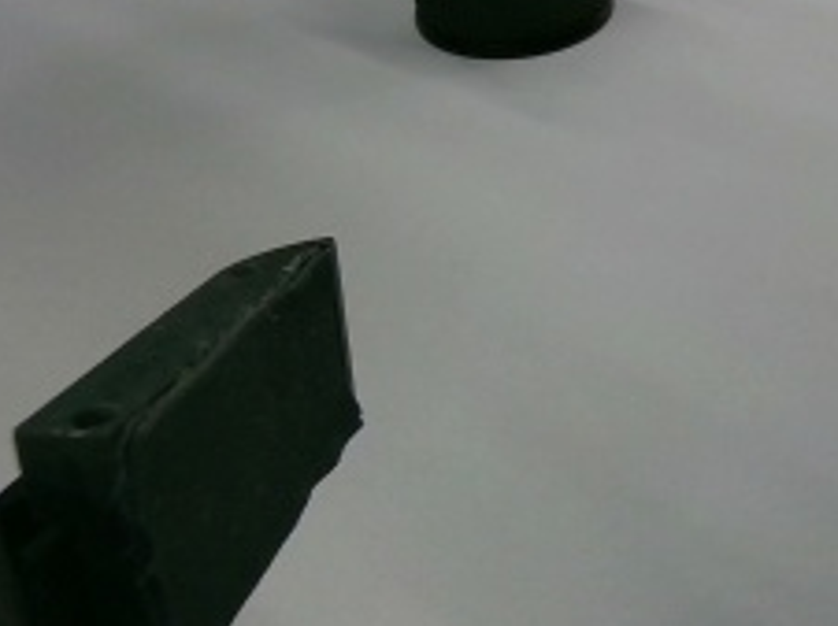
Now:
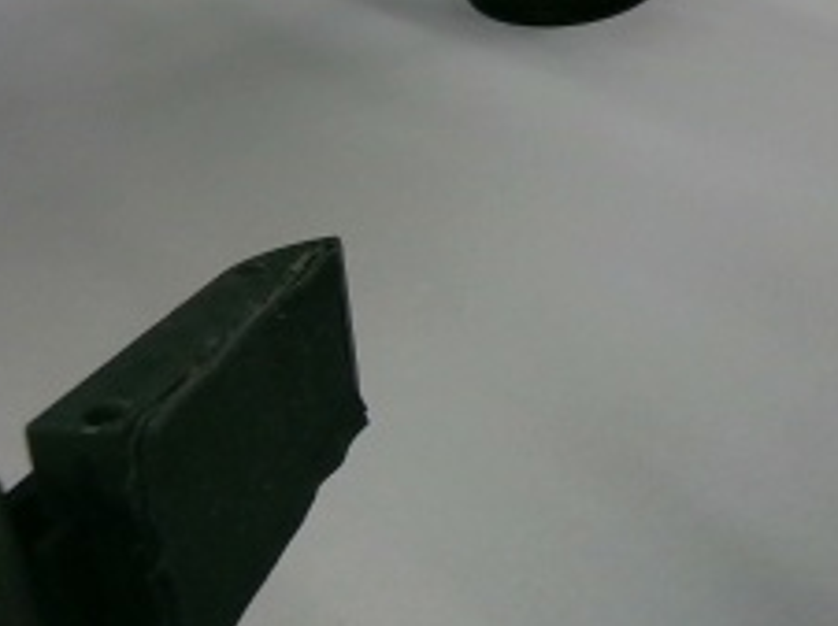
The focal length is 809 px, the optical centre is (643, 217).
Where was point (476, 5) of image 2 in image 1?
[427, 37]
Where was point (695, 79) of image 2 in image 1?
[642, 111]
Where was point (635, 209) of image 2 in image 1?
[581, 238]
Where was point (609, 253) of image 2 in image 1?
[555, 282]
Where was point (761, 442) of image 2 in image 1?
[702, 467]
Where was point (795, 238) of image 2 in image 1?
[737, 267]
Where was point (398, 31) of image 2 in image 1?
[348, 61]
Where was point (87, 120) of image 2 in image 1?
[24, 148]
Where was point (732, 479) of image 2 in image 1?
[672, 504]
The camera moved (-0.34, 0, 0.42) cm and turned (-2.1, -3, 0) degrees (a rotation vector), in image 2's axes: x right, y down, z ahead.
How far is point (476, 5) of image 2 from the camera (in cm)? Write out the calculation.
In image 1: (427, 37)
Lens distortion: small
Without the rotation = (427, 37) rotated by (2.1, 3, 0) degrees = (470, 8)
Parallax in x = 470 - 476 = -6 px, too small to triangulate
Depth ≈ 31.9 cm
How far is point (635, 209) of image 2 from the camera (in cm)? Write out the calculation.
In image 1: (581, 238)
Lens distortion: small
Without the rotation = (581, 238) rotated by (2.1, 3, 0) degrees = (623, 208)
Parallax in x = 623 - 635 = -12 px
Pixels from centre = 623 - 643 = -20 px
Depth = (focal length * move right - pixels from centre * move ahead) / parallax = (809 * (-0.34) - (-20) * 0.42) / (-12) = (-275.06 - (-8.4)) / (-12) = -266.66 / (-12) = 22.2 cm
